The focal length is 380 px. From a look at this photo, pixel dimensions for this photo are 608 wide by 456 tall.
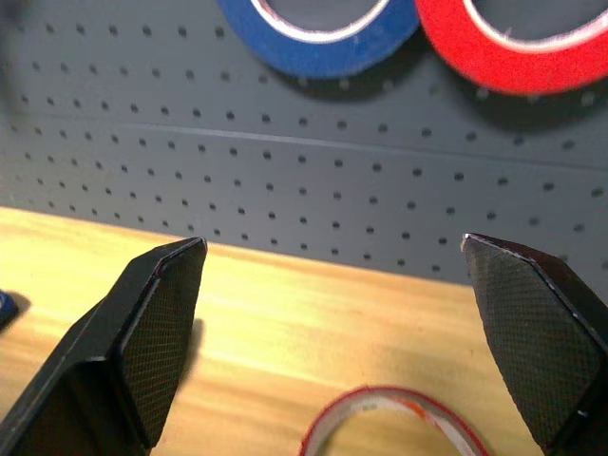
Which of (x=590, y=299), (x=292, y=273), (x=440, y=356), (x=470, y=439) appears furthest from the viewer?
(x=292, y=273)

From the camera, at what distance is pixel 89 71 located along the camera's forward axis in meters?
0.261

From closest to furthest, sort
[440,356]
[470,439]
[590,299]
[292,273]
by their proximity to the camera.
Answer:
[590,299], [470,439], [440,356], [292,273]

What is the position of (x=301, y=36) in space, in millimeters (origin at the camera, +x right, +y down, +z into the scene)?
(1, -103, 201)

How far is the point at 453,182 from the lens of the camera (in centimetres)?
23.9

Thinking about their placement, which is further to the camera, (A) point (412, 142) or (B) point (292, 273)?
(B) point (292, 273)

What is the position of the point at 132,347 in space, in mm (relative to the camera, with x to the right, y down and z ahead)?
(-27, 20, 61)

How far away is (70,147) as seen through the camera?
12.42 inches

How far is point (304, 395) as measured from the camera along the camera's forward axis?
0.211m

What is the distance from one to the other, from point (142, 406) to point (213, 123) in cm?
22.4

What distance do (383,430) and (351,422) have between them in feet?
0.054

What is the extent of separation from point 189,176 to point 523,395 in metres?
0.270

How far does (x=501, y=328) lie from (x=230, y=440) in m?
0.165

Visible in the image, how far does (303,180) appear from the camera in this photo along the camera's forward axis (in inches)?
10.65

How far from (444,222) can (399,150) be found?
65mm

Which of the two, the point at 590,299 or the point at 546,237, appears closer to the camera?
the point at 590,299

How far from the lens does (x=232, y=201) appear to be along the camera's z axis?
302 mm

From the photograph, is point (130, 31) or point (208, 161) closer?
point (130, 31)

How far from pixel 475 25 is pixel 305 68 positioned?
88 mm

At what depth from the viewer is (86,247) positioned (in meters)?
0.310

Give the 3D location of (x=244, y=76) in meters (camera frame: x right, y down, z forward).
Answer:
(-0.034, -0.094, 0.232)

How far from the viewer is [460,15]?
169mm

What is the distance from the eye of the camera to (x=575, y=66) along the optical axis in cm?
17.3
